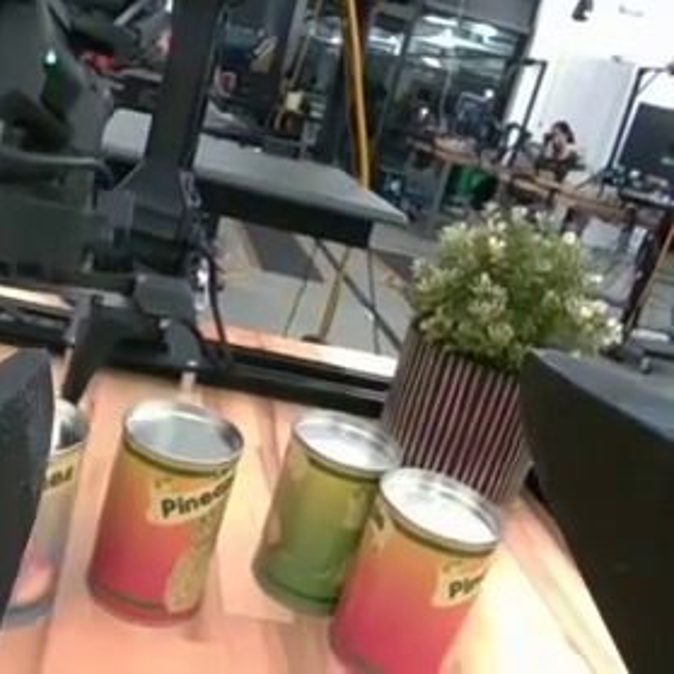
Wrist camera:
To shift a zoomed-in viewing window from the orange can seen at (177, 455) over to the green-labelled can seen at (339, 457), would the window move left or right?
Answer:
Right
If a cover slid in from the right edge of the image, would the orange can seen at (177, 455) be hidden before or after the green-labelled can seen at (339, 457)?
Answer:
After
